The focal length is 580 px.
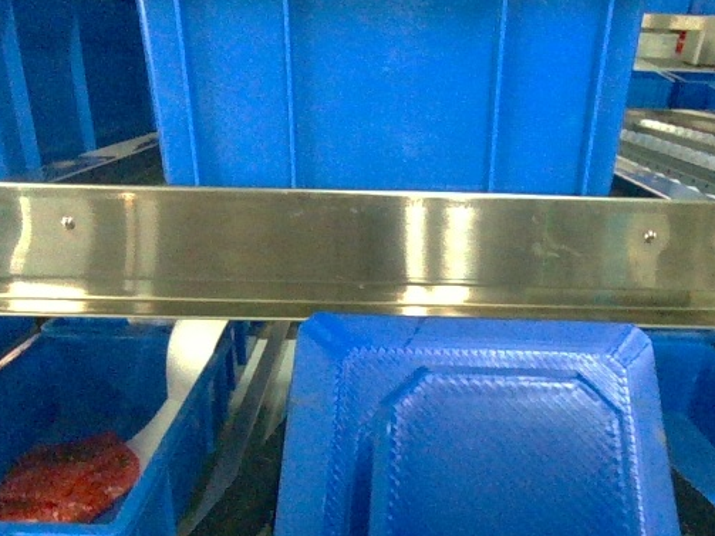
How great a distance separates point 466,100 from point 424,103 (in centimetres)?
2.7

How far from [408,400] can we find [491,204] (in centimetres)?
27.8

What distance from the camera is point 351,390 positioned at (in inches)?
2.55

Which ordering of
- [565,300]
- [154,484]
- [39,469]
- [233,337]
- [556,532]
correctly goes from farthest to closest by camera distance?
[233,337] > [39,469] > [154,484] > [565,300] > [556,532]

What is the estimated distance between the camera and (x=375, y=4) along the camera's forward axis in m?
0.350

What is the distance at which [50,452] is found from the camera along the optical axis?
965mm

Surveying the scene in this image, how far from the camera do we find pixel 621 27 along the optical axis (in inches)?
13.80

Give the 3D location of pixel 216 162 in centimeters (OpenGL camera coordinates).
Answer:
(-9.2, 6.9, -39.3)

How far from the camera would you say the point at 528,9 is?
0.347 metres

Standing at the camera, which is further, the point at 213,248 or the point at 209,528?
the point at 213,248

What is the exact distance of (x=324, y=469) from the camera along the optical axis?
0.063 meters

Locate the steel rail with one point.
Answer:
[391,255]

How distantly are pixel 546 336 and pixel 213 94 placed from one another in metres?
0.349

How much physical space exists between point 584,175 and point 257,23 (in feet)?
0.753

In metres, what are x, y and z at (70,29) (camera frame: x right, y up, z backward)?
(-0.235, 0.197, -0.502)

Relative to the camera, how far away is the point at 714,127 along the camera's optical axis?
1106 mm

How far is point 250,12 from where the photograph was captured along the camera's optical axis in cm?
35.5

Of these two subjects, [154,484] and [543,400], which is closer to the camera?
[543,400]
